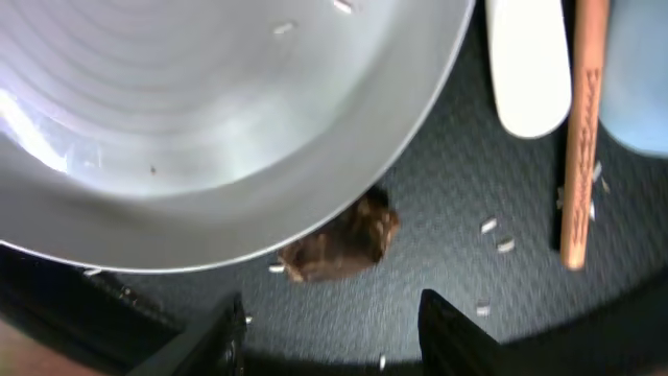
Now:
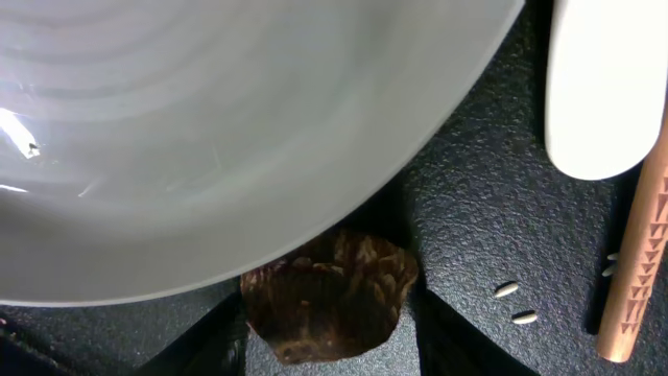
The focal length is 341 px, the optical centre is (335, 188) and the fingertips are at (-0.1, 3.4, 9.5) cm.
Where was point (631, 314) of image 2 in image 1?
[577, 228]
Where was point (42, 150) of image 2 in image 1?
[159, 172]
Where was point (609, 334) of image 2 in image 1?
[566, 249]
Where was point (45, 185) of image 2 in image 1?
[162, 196]
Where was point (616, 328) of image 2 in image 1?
[569, 240]
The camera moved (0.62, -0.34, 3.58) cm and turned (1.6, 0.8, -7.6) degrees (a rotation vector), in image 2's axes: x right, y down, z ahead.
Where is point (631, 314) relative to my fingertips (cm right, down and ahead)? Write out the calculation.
In image 1: (577, 228)
Lens distortion: small
Corrected for the turn = (577, 228) rotated by (-1.6, -0.8, 7.6) degrees = (563, 268)
Shift in x = 563 - 631 = -68 px
Pixels from centre = 563 - 335 = 228 px
Depth = (focal length * move right - pixels from centre * move ahead) / shift = (341 * 0.62 - 228 * 3.58) / (-68) = (211.42 - 816.24) / (-68) = -604.82 / (-68) = 8.9 cm
Right of the camera ≈ 7.9 cm
Down from the camera ≈ 3.3 cm
From the fingertips = (right, down, depth) - fingertips = (7.9, 3.3, 8.9) - (-0.1, 3.4, 9.5) = (8.0, -0.1, -0.6) cm
Between the fingers? no
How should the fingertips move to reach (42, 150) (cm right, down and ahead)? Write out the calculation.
In image 1: (159, 172)
Lens distortion: small
Corrected for the turn = (159, 172) rotated by (-1.6, -0.8, 7.6) degrees = (156, 158)
Shift in x = 156 - 42 = 114 px
Pixels from centre = 156 - 335 = -179 px
Depth = (focal length * move right - pixels from centre * move ahead) / shift = (341 * 0.62 - (-179) * 3.58) / 114 = (211.42 - (-640.82)) / 114 = 852.24 / 114 = 7.5 cm
Right of the camera = (x - centre x) * depth / focal length = (42 - 335) * 7.5 / 341 = -6.4 cm
Down from the camera = (y - centre y) * depth / focal length = (150 - 188) * 7.5 / 341 = -0.8 cm
From the fingertips = (right, down, depth) - fingertips = (-6.4, -0.8, 7.5) - (-0.1, 3.4, 9.5) = (-6.3, -4.2, -2.0) cm
Between the fingers? no
